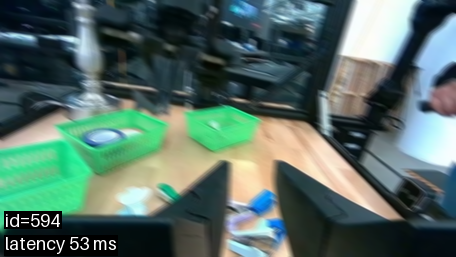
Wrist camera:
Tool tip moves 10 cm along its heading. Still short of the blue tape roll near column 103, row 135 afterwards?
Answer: Yes.
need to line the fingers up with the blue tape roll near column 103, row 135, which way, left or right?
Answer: Left.
